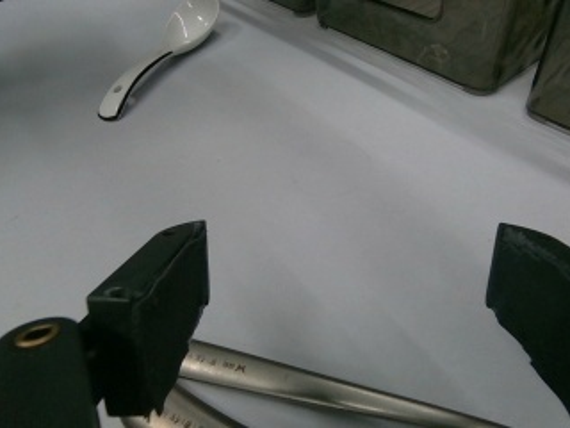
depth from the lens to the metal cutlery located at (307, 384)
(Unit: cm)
around 12.1 cm

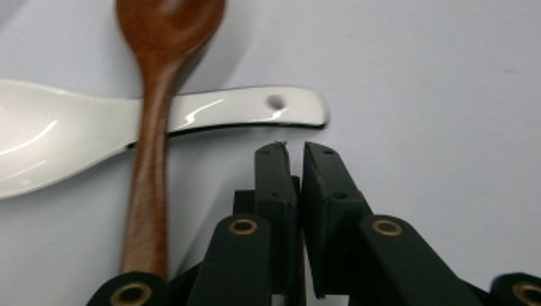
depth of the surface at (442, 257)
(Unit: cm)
around 11.1 cm

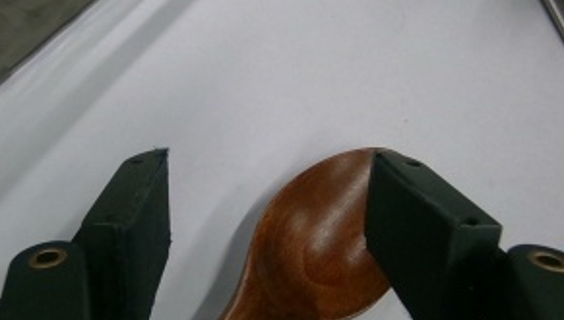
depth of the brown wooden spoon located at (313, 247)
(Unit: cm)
around 10.9 cm

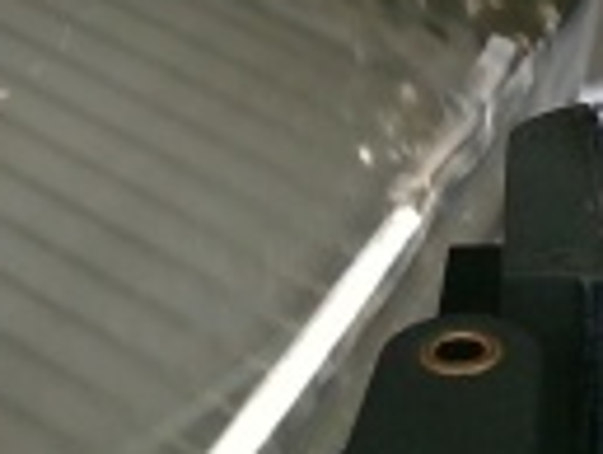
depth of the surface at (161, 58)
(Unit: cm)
around 26.4 cm

